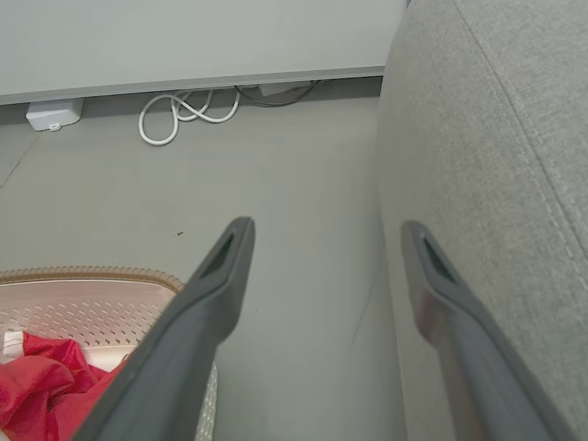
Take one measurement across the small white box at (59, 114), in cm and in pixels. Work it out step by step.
Real span ≈ 9.9 cm
Edges: (26, 117), (80, 113)
Apparent span = √((80 − 26)² + (117 − 113)²) = 54 px
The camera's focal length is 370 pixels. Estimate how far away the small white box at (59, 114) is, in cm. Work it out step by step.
Depth = focal length × real span ÷ apparent span = 370 × 9.9 ÷ 54 = 67.8 cm
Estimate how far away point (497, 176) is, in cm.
17.1
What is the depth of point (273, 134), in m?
0.687
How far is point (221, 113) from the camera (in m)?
0.729
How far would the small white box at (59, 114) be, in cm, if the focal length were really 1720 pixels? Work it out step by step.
Depth = focal length × real span ÷ apparent span = 1720 × 9.9 ÷ 54 = 315.3 cm
